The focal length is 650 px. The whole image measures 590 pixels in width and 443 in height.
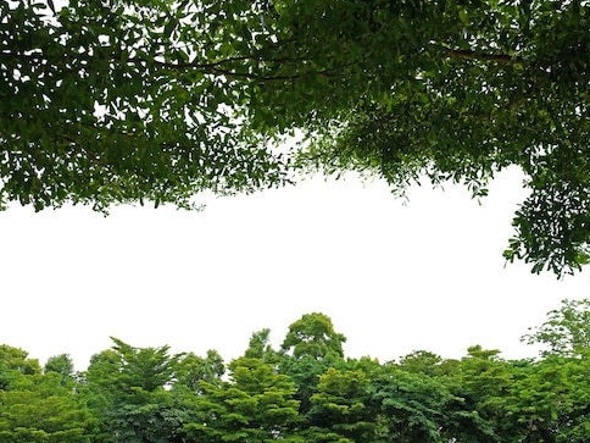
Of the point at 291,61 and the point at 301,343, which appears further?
the point at 301,343

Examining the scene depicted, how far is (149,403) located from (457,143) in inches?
686

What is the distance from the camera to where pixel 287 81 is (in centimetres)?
362

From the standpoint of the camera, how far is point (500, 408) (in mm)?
20079

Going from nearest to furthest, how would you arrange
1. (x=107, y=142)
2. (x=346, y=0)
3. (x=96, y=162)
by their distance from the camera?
(x=346, y=0)
(x=107, y=142)
(x=96, y=162)

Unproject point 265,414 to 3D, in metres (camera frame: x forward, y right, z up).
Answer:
(19.92, -0.92, -5.90)

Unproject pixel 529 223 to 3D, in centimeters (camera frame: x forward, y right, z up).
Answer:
(555, 200, -2)

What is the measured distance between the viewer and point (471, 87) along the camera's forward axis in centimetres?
553

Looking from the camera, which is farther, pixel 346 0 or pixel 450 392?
pixel 450 392

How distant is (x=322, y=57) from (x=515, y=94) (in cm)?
249

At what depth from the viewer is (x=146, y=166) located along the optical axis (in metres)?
4.25

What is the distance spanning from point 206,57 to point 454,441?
19625 millimetres

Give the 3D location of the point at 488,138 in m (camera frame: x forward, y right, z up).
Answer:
(6.00, 1.78, 0.77)

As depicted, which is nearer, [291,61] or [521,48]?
[291,61]

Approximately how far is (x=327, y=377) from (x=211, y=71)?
17.8 m

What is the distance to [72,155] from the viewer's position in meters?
5.18

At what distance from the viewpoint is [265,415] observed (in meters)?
20.0

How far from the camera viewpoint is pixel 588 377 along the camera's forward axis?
19498mm

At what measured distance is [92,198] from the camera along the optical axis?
297 inches

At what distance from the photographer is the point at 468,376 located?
21030 millimetres

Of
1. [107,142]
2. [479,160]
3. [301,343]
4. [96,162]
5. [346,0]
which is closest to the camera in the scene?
[346,0]

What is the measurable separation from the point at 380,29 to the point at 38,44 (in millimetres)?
1663

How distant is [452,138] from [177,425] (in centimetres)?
1765
